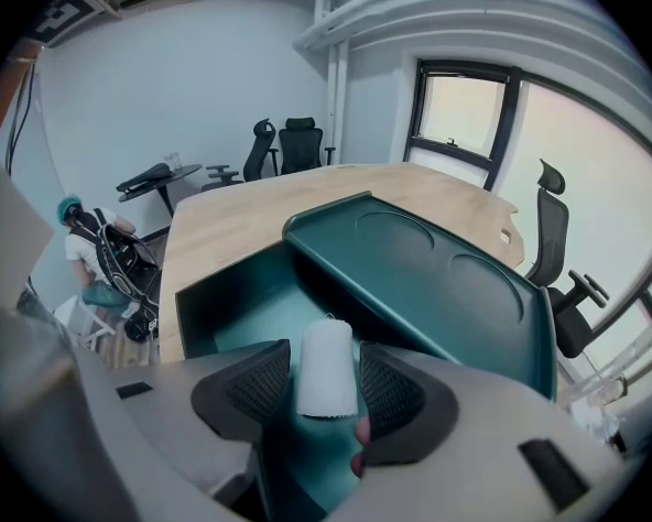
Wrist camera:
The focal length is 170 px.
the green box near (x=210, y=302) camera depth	12.6 cm
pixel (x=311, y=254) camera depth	13.2 cm
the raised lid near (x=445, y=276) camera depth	11.7 cm
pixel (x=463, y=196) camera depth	51.1 cm
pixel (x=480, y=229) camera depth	32.2 cm
